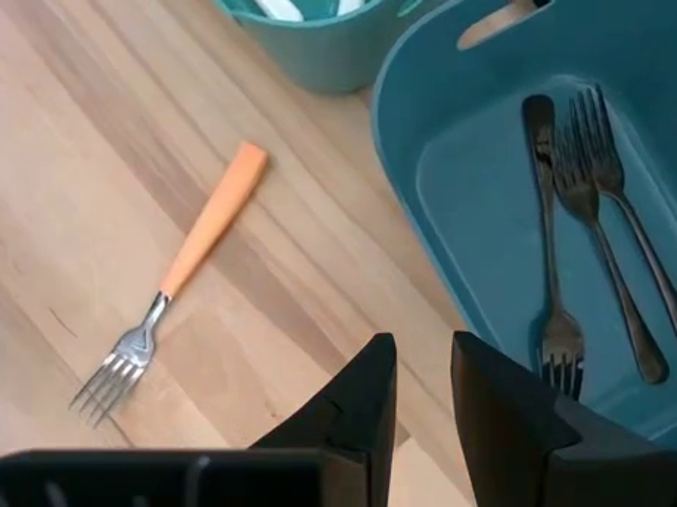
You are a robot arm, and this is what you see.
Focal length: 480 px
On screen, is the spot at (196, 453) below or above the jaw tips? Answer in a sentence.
The spot at (196, 453) appears below the jaw tips in the camera image.
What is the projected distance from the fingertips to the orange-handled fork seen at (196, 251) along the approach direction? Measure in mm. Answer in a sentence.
The axial distance from the jaws to the orange-handled fork seen at (196, 251) is 189 millimetres.
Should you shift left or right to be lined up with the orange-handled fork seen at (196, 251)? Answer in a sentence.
Relative to the end effector, the orange-handled fork seen at (196, 251) falls on the left.
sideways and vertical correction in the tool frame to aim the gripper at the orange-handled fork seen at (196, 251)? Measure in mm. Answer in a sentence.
The in-plane displacement from the gripper axis to the orange-handled fork seen at (196, 251) amounts to 128 millimetres left and 40 millimetres down.
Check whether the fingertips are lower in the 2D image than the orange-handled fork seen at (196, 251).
Yes.
